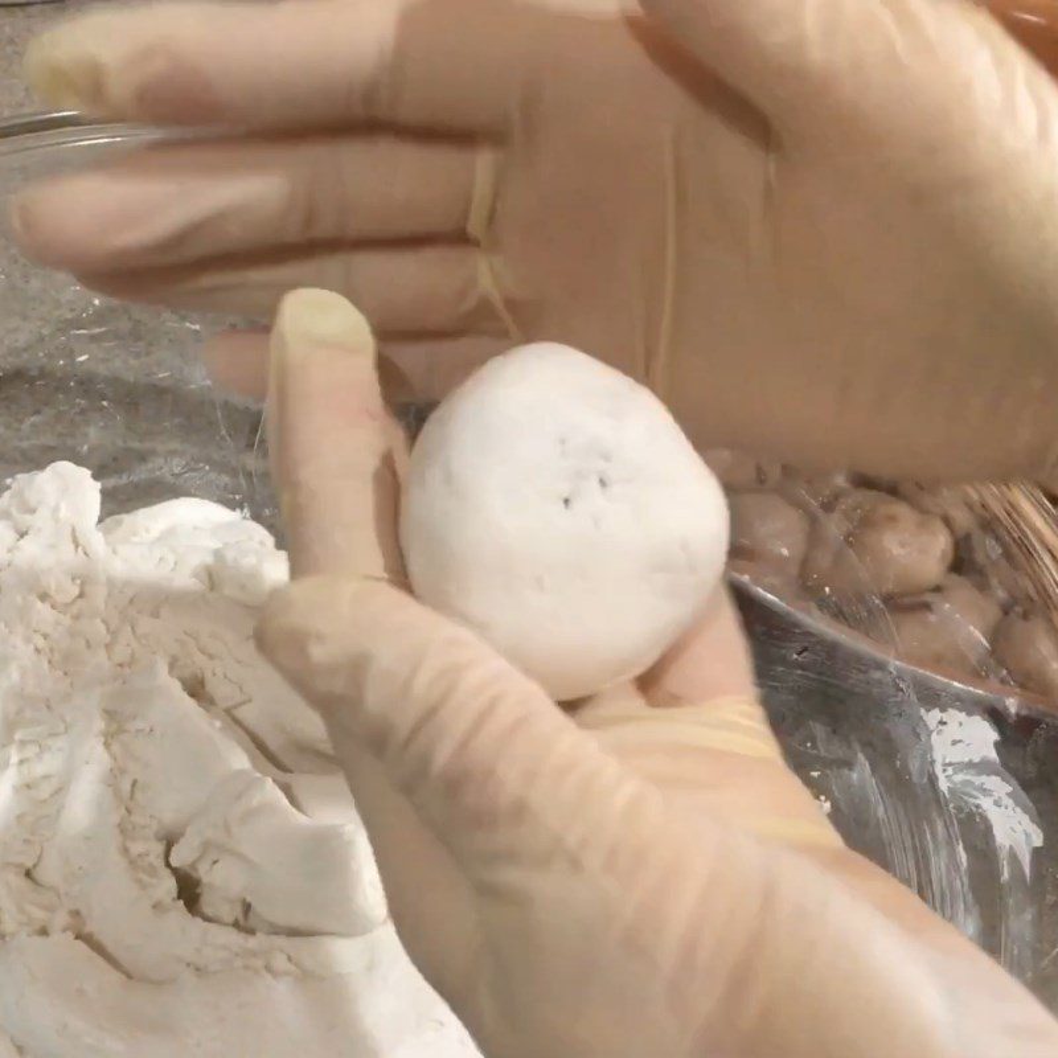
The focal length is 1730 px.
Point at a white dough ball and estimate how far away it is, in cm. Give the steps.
Location: (562, 520)
Opposite edges: (470, 380), (655, 660)
Size in the image = sqrt((655 - 470)^2 + (660 - 380)^2) = 336 px
Physical size ≈ 5.1 cm
Depth = focal length * physical size / size in the image = 1730 * 5.1 / 336 = 26.3 cm
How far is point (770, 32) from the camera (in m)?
0.264
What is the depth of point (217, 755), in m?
0.333
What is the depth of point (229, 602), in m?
0.358
